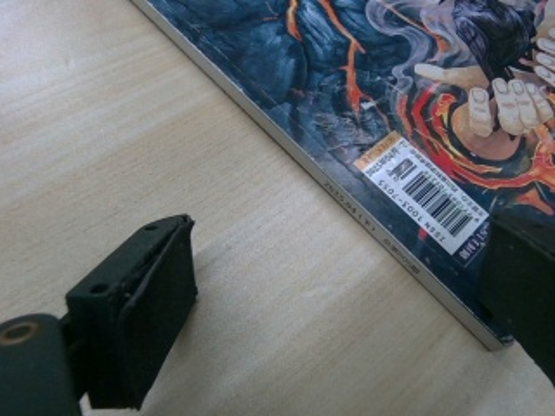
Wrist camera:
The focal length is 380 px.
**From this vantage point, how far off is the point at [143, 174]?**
12.1 cm.

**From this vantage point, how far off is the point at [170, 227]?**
8.4 cm.

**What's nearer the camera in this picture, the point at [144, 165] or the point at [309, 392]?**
The point at [309, 392].

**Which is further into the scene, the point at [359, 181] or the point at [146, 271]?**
The point at [359, 181].

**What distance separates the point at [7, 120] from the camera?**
12.8 cm.

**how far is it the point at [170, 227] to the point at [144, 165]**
4.6 cm.

